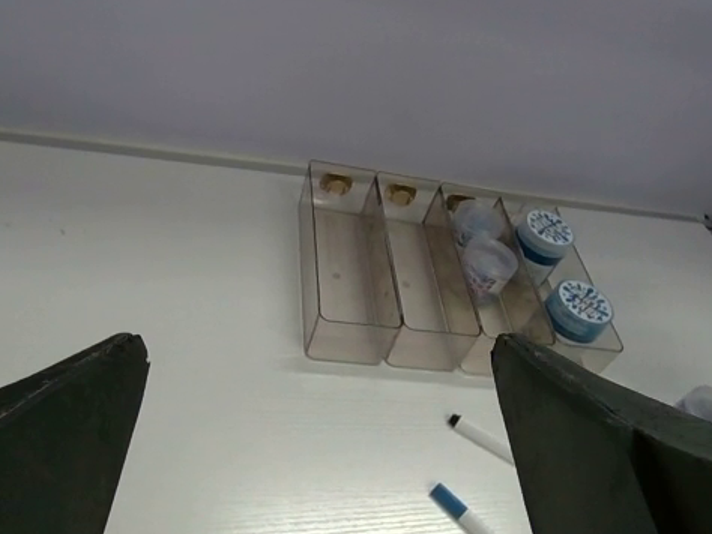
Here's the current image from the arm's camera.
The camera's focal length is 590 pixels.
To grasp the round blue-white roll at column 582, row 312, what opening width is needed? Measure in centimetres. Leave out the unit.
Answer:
6.1
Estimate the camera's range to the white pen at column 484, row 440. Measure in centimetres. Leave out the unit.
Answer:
53.5
